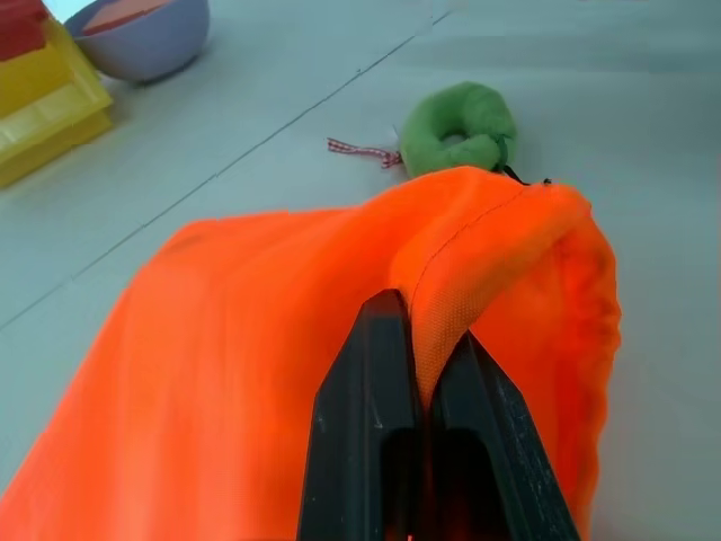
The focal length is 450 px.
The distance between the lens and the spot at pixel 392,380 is 6.6 cm.
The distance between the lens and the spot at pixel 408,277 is 8.0 cm.
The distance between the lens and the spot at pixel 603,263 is 11.6 cm.
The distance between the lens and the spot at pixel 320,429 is 6.2 cm.
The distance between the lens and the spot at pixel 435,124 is 22.4 cm.
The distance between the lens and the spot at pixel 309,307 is 10.9 cm.
